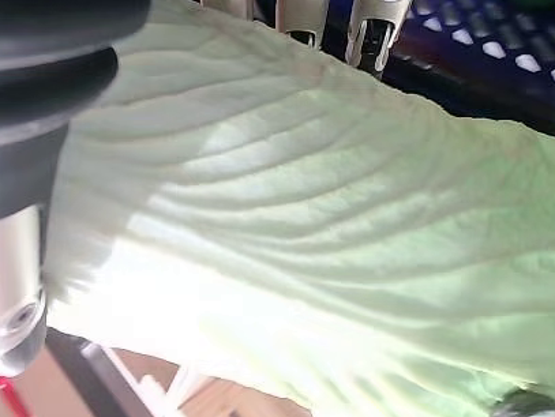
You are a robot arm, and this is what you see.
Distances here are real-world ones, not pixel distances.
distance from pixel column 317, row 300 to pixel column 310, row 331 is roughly 0.3 inches
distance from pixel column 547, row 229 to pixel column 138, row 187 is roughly 4.1 inches
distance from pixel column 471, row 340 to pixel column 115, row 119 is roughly 3.9 inches
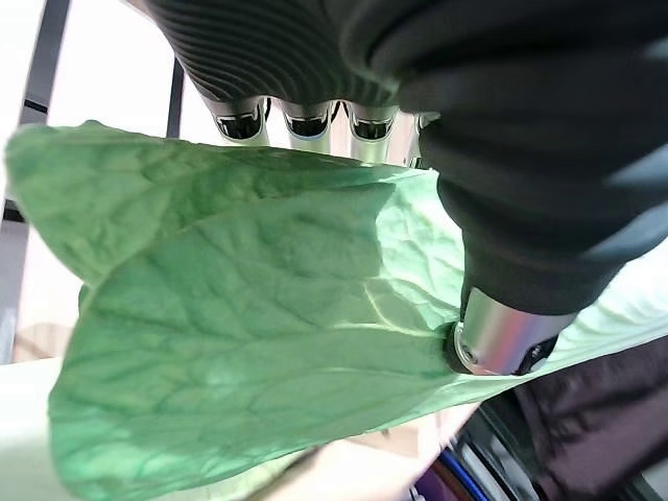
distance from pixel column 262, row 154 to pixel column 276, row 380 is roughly 3.0 inches
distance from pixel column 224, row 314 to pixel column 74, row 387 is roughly 1.7 inches
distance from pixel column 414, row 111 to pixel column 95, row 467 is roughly 5.0 inches
